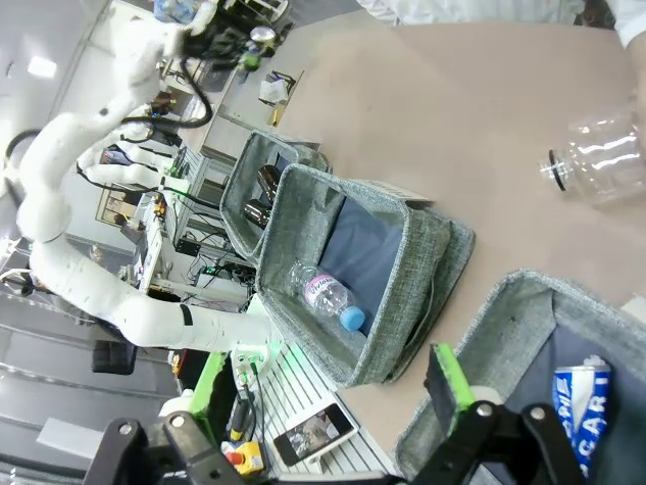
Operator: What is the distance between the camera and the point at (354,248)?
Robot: 22.1 inches
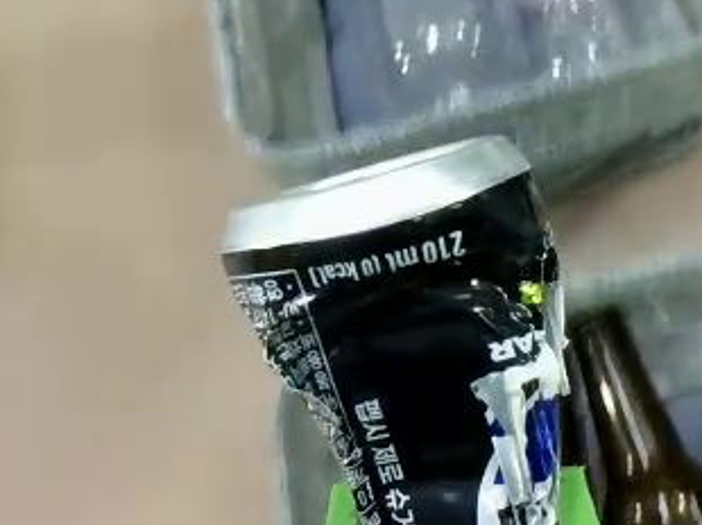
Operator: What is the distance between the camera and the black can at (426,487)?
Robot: 4.6 inches
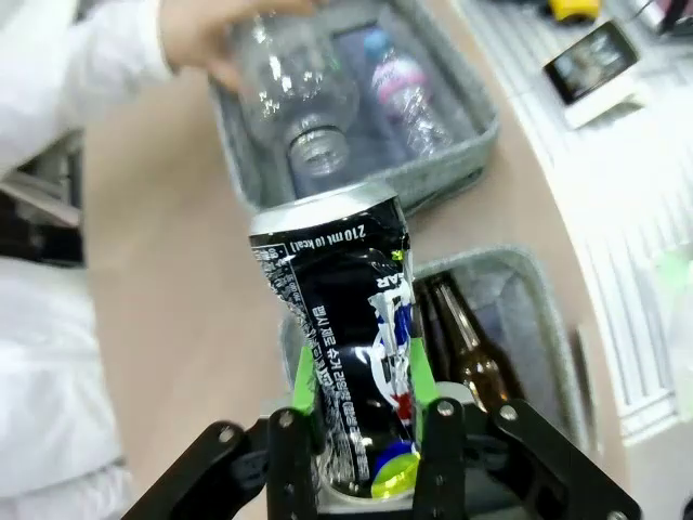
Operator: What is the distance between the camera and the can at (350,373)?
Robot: 4.8 inches
